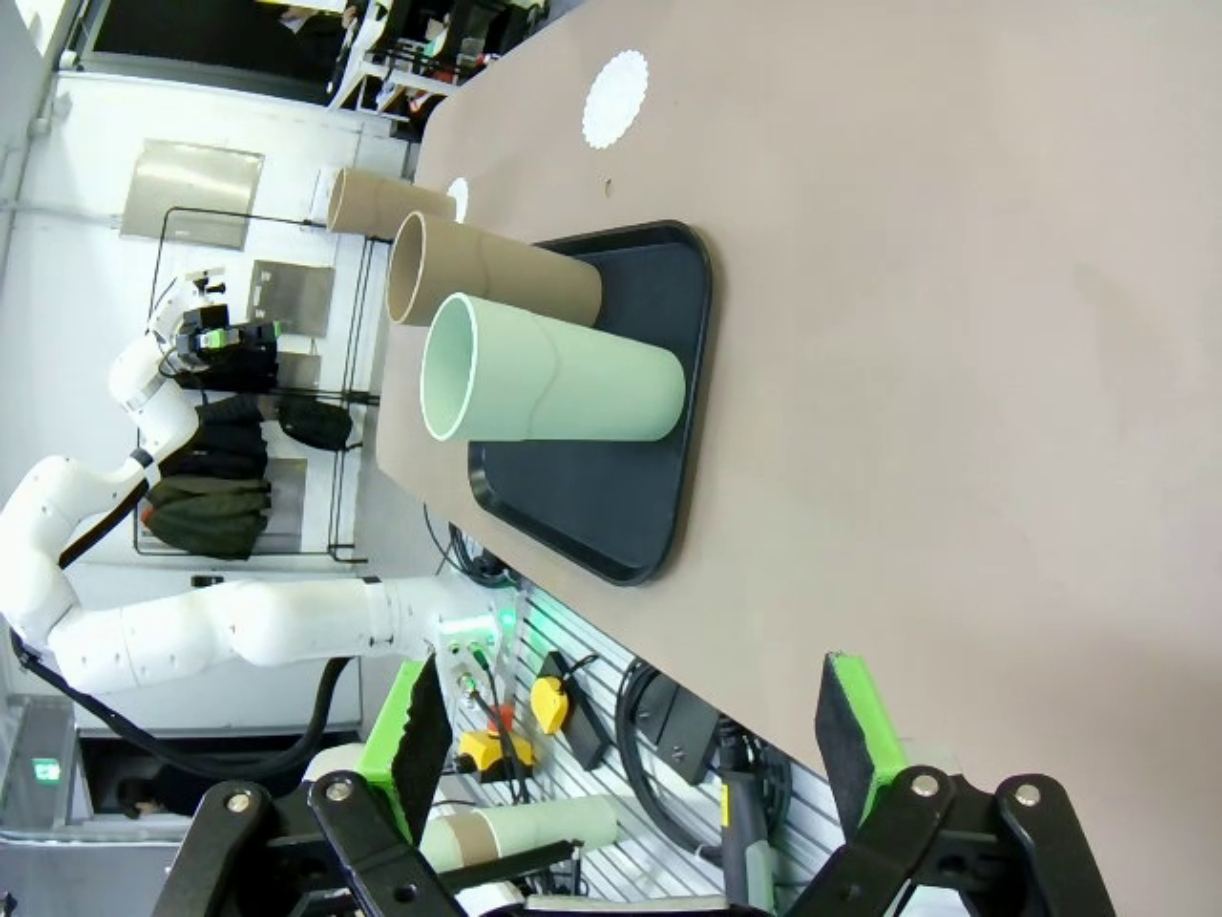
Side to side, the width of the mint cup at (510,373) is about 0.072 metres.
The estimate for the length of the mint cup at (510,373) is 0.170 metres.
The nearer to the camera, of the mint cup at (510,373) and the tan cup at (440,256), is the mint cup.
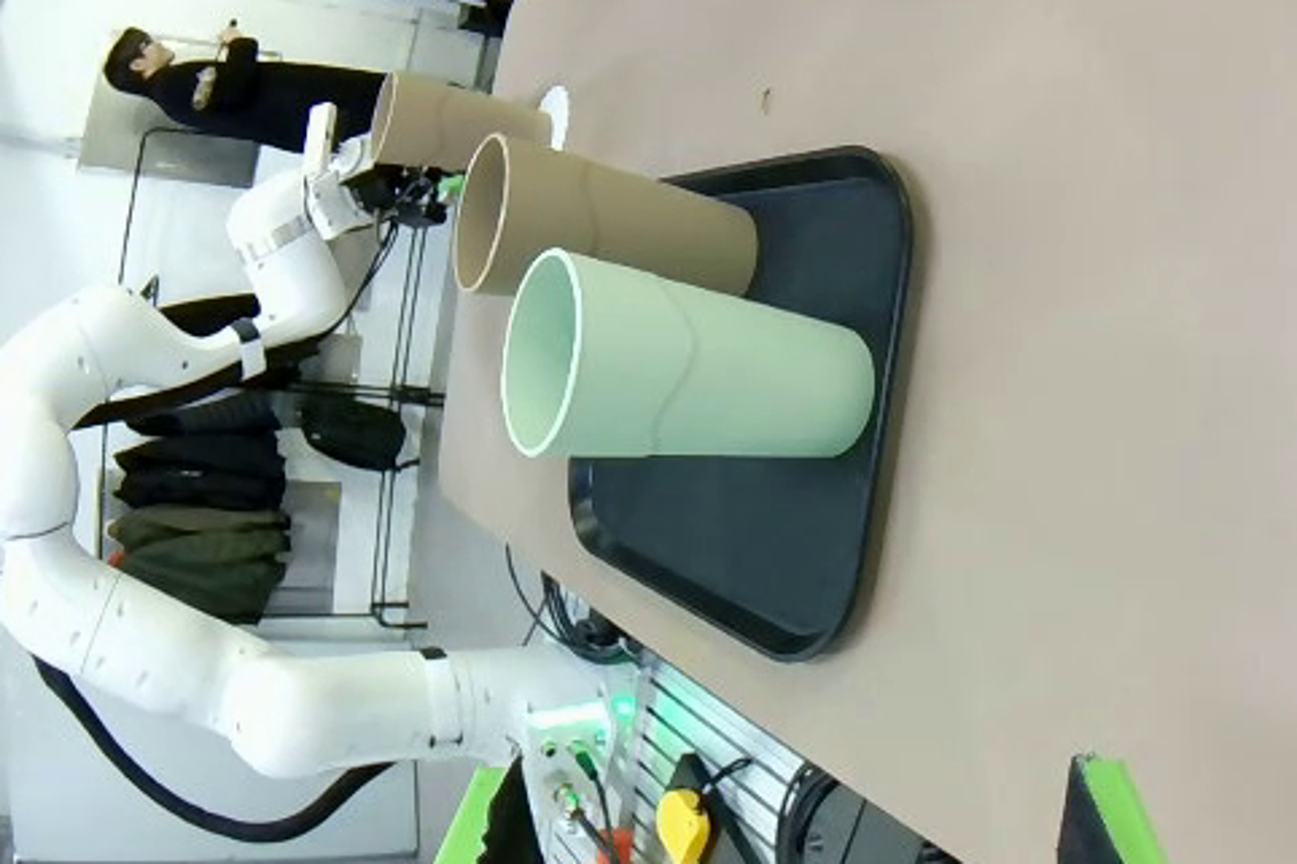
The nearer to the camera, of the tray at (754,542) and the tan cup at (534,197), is the tan cup.
